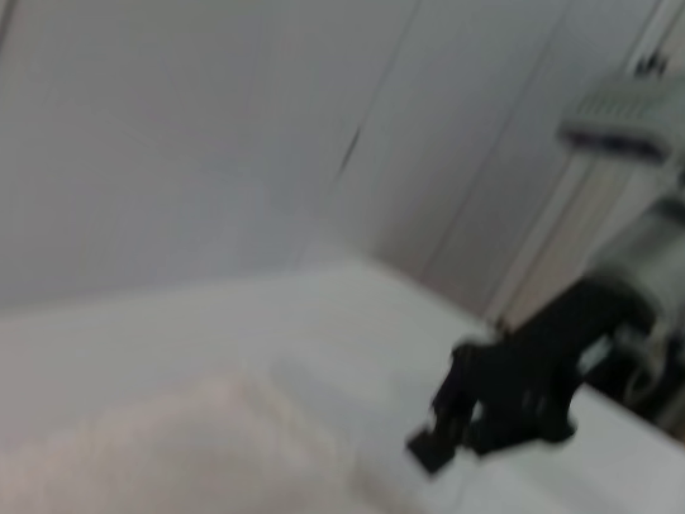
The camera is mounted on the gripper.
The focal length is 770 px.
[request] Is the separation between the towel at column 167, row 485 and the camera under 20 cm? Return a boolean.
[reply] false
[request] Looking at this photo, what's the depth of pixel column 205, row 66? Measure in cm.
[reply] ~47.9 cm
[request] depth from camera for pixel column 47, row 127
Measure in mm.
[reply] ~408 mm
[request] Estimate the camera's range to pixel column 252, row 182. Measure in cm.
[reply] ~58.4 cm
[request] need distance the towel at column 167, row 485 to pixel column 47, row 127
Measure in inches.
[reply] ~7.8 in
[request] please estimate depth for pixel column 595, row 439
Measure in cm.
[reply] ~67.5 cm
